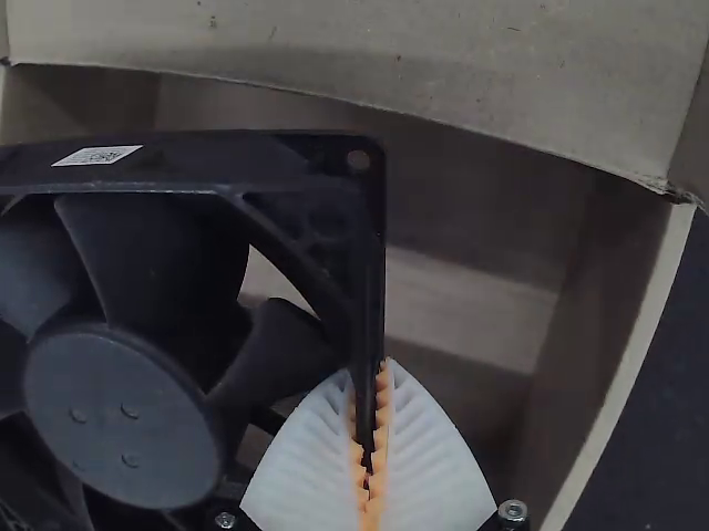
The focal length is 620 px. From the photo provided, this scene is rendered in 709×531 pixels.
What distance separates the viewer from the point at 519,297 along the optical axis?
207 millimetres

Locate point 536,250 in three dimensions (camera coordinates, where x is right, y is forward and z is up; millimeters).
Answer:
(59, 201, 10)

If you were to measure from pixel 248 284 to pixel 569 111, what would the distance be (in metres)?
0.159

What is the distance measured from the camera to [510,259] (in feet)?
0.670

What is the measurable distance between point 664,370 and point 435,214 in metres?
0.106

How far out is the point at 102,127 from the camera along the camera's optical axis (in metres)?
0.185

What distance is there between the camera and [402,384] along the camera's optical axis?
125 mm

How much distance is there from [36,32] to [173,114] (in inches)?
3.98

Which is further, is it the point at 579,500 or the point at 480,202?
the point at 579,500

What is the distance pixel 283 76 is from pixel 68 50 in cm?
5.7

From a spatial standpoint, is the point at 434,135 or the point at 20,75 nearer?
the point at 20,75

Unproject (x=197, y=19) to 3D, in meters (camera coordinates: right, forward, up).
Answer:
(-0.033, 0.108, 0.052)

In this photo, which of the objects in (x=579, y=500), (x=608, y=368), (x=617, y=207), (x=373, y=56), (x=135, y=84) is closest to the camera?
(x=373, y=56)

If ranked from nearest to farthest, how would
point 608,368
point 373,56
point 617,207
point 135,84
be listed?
1. point 373,56
2. point 608,368
3. point 617,207
4. point 135,84

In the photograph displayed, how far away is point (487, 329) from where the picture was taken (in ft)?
0.701

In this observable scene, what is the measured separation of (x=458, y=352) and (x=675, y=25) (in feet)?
0.509

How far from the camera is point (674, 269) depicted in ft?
0.356

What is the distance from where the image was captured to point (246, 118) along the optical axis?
211 millimetres

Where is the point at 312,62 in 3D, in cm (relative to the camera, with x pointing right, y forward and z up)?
(-0.9, 10.8, 4.1)

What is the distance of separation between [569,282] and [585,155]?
100 millimetres

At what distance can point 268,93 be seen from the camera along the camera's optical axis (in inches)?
8.12

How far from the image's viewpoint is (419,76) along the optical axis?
104 millimetres

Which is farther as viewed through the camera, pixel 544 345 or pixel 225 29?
pixel 544 345
